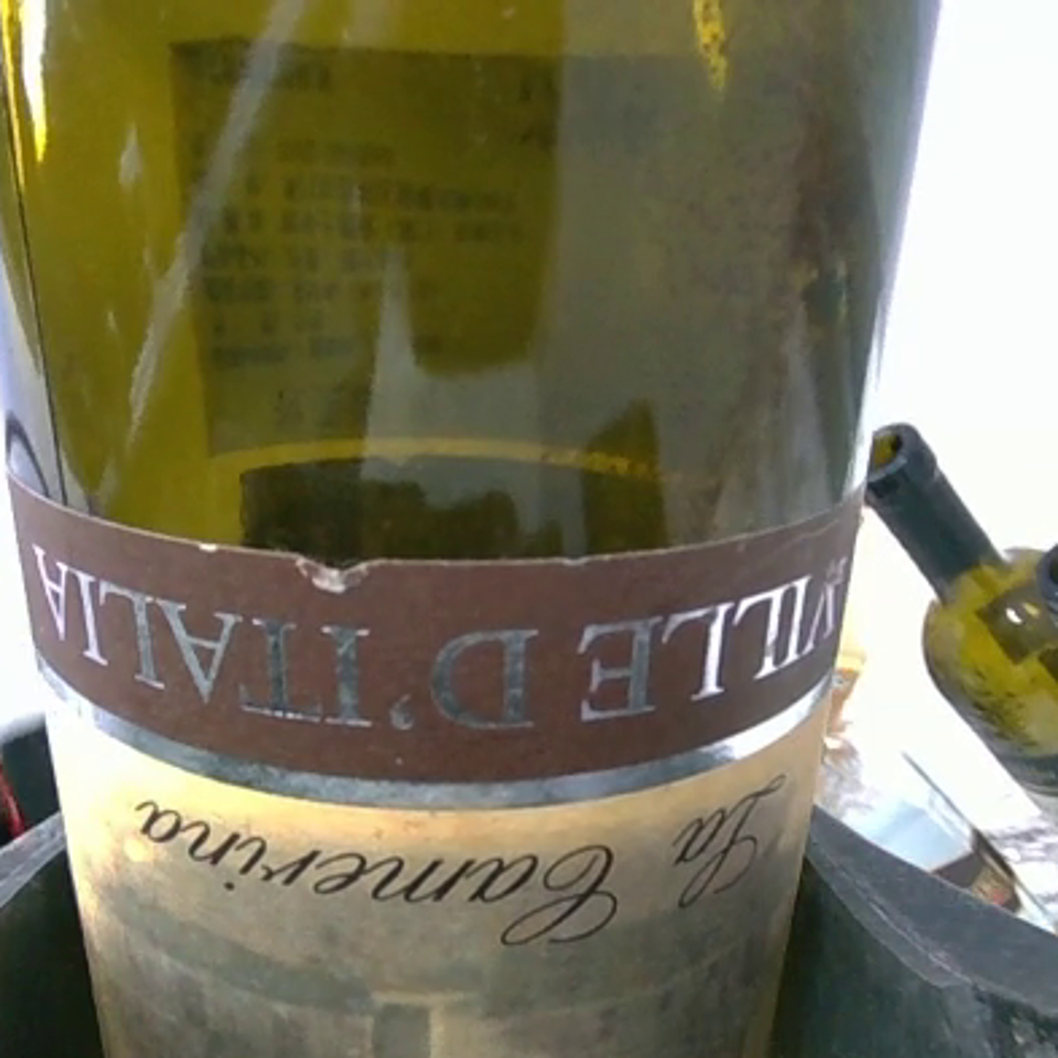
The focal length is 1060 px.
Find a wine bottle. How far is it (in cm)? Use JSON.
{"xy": [437, 335], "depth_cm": 6.1}
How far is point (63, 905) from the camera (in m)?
0.104
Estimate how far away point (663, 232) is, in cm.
6.2
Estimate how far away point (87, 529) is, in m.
0.071
